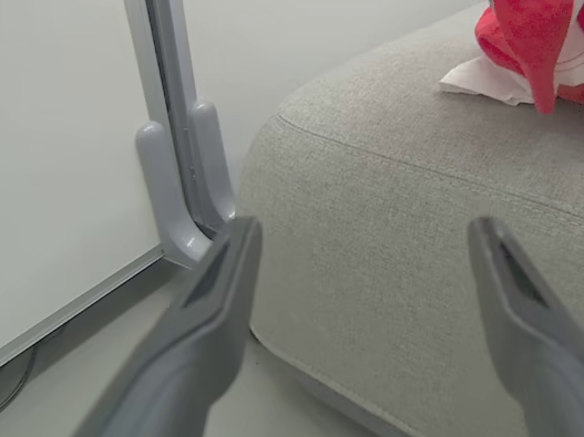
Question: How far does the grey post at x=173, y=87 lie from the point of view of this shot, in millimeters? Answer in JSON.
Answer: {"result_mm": 689}

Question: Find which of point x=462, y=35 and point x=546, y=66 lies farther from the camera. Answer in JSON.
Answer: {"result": "point x=462, y=35"}

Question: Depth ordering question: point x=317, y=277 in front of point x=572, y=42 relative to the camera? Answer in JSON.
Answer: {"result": false}

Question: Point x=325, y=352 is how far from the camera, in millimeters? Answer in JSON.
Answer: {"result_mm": 461}

